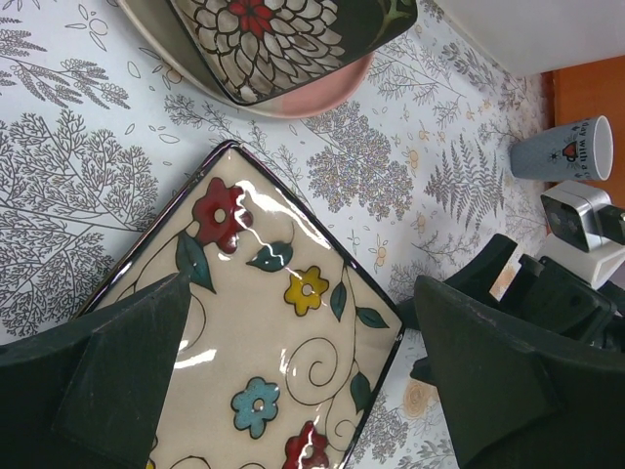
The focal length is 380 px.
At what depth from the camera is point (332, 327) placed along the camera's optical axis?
0.916 feet

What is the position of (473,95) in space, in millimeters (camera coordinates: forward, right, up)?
(407, 180, 153)

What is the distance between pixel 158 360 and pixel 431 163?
315 millimetres

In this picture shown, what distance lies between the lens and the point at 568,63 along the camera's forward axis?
0.388m

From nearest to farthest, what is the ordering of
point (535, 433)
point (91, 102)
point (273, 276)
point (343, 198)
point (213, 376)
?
1. point (535, 433)
2. point (91, 102)
3. point (213, 376)
4. point (273, 276)
5. point (343, 198)

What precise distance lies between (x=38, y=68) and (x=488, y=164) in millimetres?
417

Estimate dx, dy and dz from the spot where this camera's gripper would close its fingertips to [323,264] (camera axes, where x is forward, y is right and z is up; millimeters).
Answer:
(116, 14, 0)

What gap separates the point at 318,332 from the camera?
0.272 m

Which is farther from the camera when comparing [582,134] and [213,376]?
[582,134]

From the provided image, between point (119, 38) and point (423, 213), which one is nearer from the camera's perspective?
point (119, 38)

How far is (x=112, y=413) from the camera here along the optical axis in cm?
9.2

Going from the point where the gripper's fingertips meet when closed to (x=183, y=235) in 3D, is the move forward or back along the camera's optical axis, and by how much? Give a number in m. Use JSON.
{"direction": "forward", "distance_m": 0.057}

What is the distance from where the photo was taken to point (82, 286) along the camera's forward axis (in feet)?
0.624

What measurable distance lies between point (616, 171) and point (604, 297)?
30.7cm

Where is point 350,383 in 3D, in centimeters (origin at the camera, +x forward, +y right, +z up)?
(28.7, 3.4, -10.9)

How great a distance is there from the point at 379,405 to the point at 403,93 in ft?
0.894

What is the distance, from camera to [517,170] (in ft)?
1.504

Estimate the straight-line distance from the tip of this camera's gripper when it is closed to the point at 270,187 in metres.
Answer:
0.101

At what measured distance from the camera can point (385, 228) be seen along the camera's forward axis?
1.070 ft

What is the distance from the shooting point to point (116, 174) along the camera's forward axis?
0.199 m

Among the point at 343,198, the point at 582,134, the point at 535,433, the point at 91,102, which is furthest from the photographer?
the point at 582,134

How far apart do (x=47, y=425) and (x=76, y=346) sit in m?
0.015

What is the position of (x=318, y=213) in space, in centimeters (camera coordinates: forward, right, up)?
(28.2, 1.0, 1.8)

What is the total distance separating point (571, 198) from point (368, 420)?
229mm

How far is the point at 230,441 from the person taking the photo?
230 millimetres

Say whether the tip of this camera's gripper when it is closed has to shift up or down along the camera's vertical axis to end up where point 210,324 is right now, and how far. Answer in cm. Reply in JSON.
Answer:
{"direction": "down", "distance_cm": 3.2}

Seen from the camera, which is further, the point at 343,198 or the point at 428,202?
the point at 428,202
